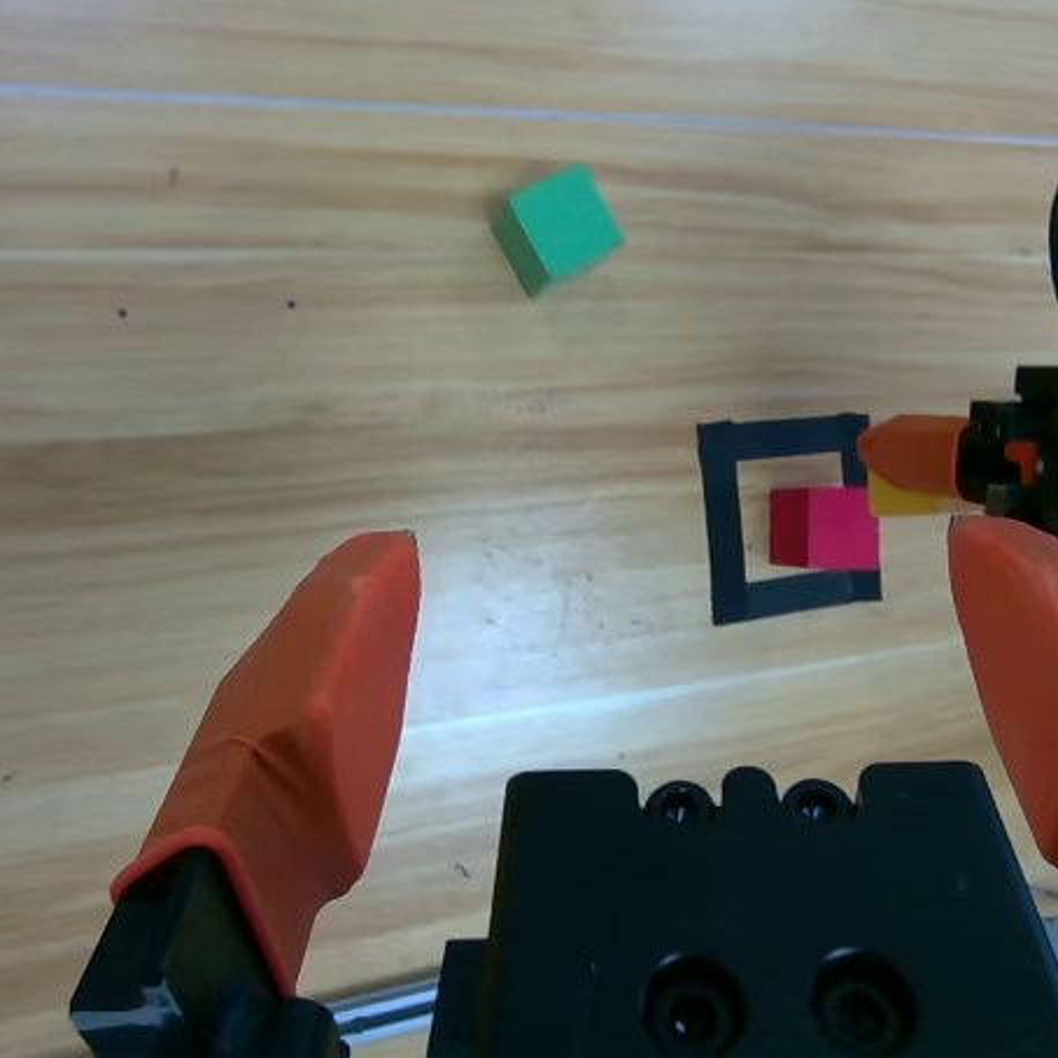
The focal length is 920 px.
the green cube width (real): 0.053 m
